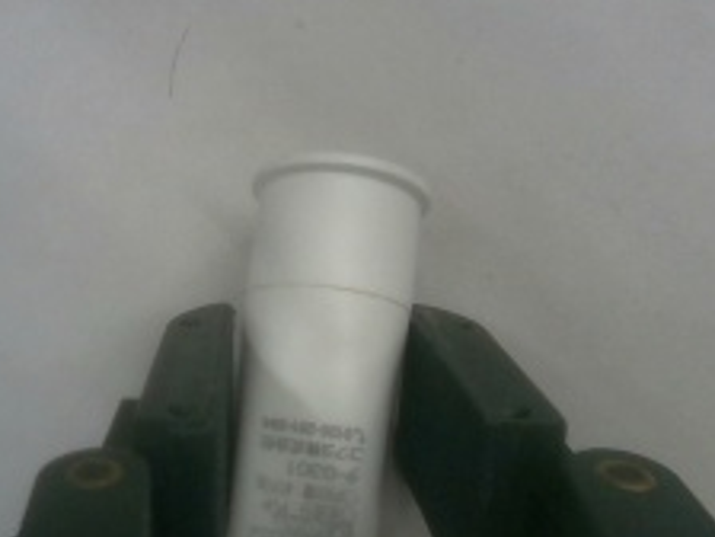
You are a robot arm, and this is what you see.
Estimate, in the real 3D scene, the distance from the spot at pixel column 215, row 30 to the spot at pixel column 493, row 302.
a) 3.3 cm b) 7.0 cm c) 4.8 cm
b) 7.0 cm
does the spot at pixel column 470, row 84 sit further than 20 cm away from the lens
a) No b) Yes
a) No
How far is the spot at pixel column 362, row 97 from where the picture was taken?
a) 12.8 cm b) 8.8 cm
a) 12.8 cm
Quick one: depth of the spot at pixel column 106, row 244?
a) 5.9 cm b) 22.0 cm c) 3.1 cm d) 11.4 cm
d) 11.4 cm
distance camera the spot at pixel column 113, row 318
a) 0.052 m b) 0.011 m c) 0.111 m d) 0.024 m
c) 0.111 m
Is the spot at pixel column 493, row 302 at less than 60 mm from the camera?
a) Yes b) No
b) No
